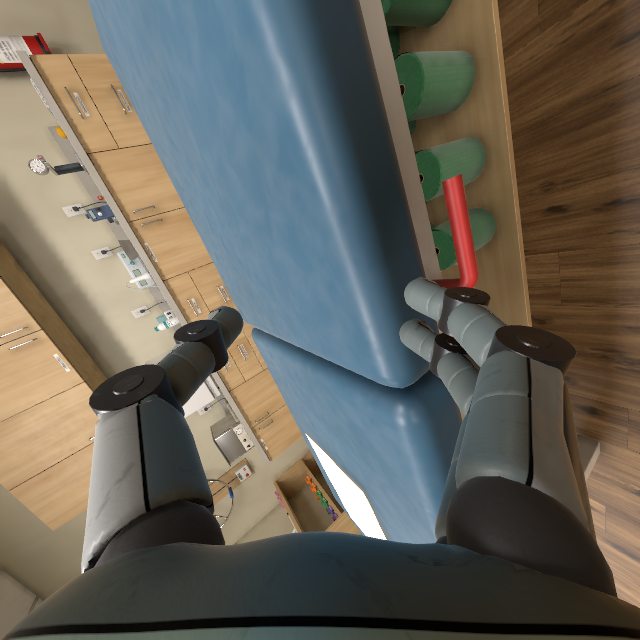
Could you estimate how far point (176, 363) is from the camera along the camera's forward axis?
87 millimetres

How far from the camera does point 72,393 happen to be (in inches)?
62.90

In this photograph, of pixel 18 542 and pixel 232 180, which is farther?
pixel 18 542

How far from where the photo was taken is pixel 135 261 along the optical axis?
169.4 cm

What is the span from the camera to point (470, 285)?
0.774ft

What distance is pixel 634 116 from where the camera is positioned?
17.79 inches

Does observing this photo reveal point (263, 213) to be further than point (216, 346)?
Yes

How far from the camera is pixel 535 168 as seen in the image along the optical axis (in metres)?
0.59

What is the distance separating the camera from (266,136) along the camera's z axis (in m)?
0.20

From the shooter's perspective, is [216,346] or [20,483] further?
[20,483]

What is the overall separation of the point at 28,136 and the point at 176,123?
231.1 cm

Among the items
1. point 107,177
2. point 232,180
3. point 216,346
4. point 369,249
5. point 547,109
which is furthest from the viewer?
point 107,177

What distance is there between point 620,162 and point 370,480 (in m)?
0.79

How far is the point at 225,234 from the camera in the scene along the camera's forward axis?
44.5 cm

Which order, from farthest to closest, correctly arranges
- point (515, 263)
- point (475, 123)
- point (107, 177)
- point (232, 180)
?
1. point (107, 177)
2. point (515, 263)
3. point (475, 123)
4. point (232, 180)

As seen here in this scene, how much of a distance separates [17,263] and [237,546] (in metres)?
2.62

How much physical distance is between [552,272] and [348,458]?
715 mm

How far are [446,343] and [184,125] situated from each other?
44.9 centimetres

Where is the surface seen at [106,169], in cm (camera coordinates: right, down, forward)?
(-121.1, -85.3, 138.5)

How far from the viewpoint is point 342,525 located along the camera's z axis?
2.14 m

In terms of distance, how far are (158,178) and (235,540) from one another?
3.42 metres

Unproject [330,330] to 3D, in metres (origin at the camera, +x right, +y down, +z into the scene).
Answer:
(0.012, 0.012, 0.278)

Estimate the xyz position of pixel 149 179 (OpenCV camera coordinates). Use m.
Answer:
(-1.037, -0.855, 1.485)
